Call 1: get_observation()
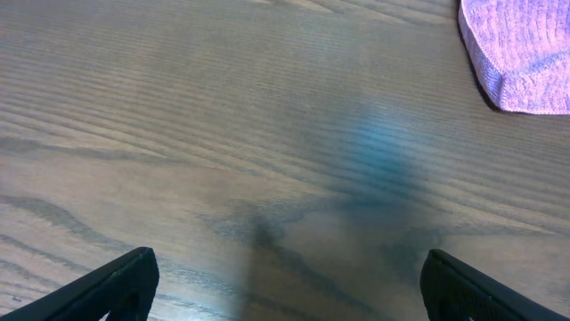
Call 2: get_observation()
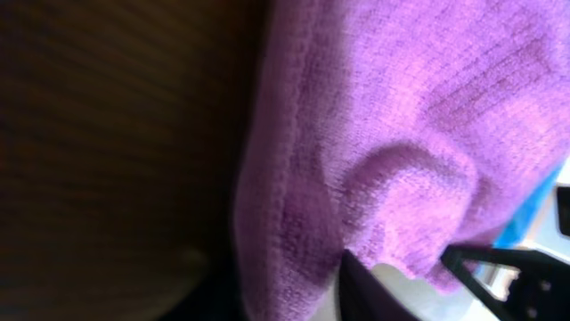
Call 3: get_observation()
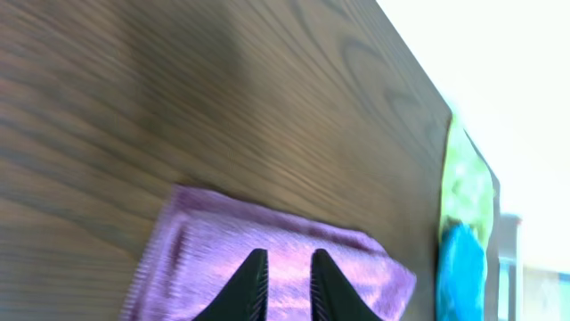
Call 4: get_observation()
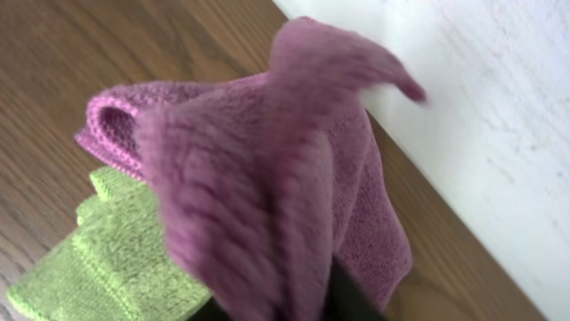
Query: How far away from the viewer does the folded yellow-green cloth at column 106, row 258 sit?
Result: The folded yellow-green cloth at column 106, row 258 sits about 13 cm away.
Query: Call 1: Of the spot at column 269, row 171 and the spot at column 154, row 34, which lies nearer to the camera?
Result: the spot at column 269, row 171
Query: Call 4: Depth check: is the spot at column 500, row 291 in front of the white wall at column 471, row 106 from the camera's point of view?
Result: nope
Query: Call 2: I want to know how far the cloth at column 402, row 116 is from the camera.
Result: Approximately 12 cm.
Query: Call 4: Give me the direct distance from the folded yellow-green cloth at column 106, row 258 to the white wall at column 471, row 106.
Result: The distance is about 28 cm.
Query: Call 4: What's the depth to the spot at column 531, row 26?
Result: Somewhere near 19 cm.
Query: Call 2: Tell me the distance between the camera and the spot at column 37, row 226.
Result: About 6 cm from the camera.
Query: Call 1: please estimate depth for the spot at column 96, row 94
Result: About 24 cm.
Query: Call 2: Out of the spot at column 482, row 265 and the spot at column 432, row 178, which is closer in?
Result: The closer one is the spot at column 432, row 178.
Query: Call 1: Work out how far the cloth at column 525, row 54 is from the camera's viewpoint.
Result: It's 24 cm away.
